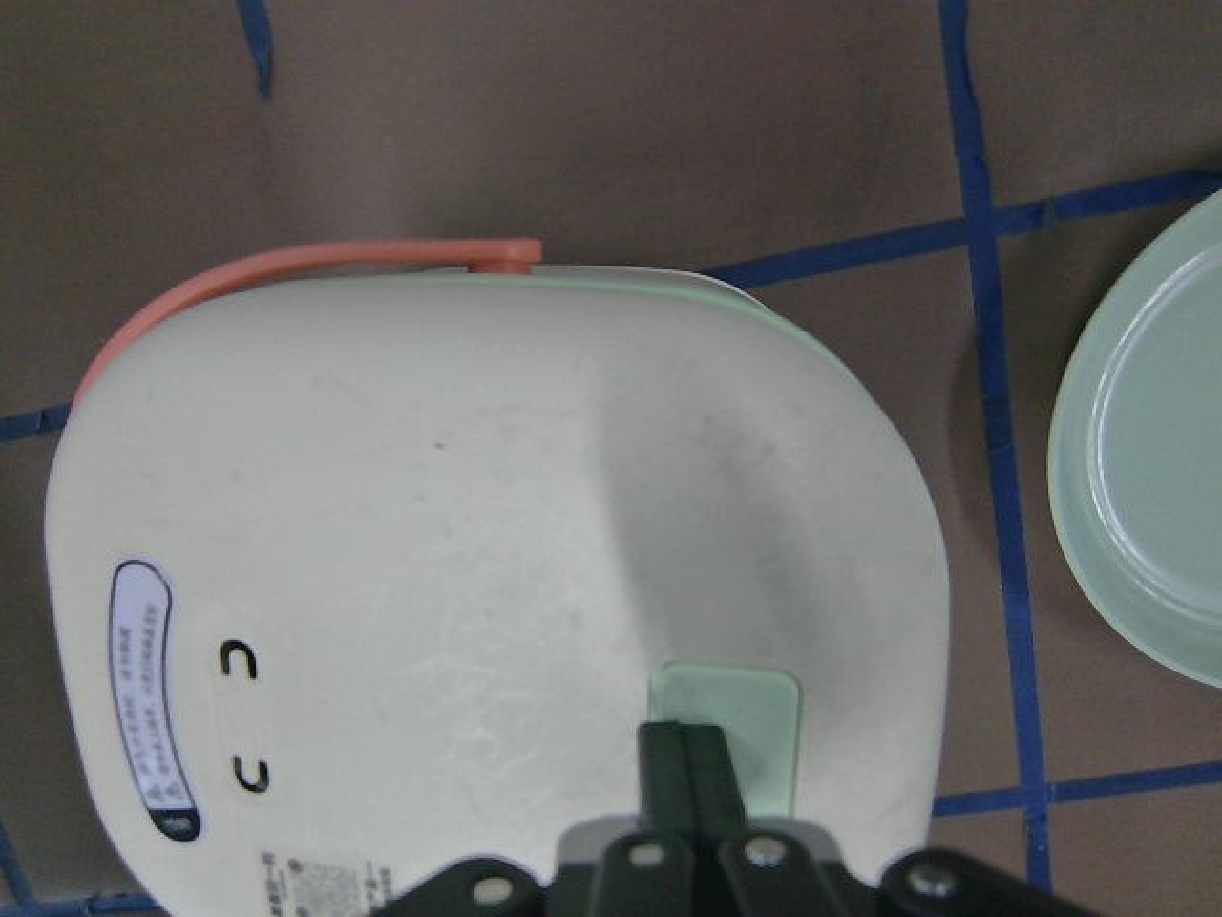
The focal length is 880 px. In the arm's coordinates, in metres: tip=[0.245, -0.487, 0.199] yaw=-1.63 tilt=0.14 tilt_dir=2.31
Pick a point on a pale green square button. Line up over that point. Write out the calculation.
Pale green square button: at (758, 719)
Spot straight below the gripper: (696, 509)
Error right in the picture ≈ 0.013 m
Error up in the picture ≈ 0.010 m (measured parallel to the ground, though from here the point appears below the landing spot)
Picture right, in the arm's axes = (cos(yaw), sin(yaw)) = (cos(-1.63), sin(-1.63)) = (-0.059, -0.998)
Picture up, in the arm's axes = (-sin(yaw), cos(yaw)) = (0.998, -0.059)
Move = error right × picture right + error up × picture up = 0.013 × (-0.059, -0.998) + 0.010 × (0.998, -0.059) = (0.009, -0.014) m
Goal = tip + move = (0.245, -0.487) + (0.009, -0.014) = (0.254, -0.501) m
Distance to move = √(0.009² + (-0.014)²) = 0.017 m
Lined up already (within 0.02 m)? 0.017 < 0.02, so yes
